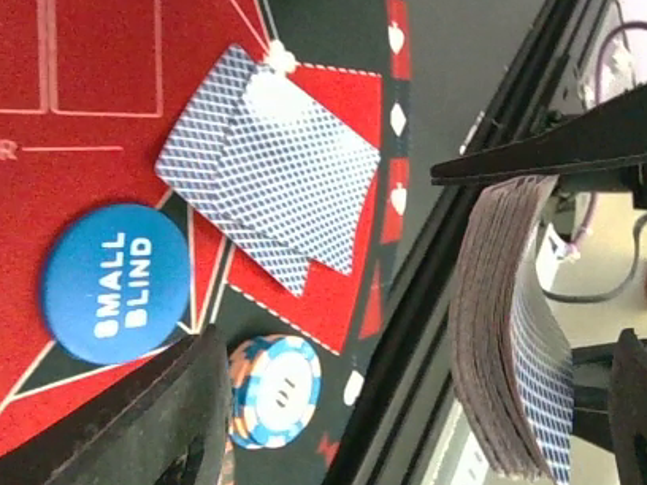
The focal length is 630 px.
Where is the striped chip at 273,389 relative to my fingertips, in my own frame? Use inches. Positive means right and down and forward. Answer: -2.2, +4.1, +3.8
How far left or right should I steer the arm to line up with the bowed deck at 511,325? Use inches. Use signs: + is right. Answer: +0.7
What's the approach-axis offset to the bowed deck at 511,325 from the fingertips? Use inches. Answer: 0.9
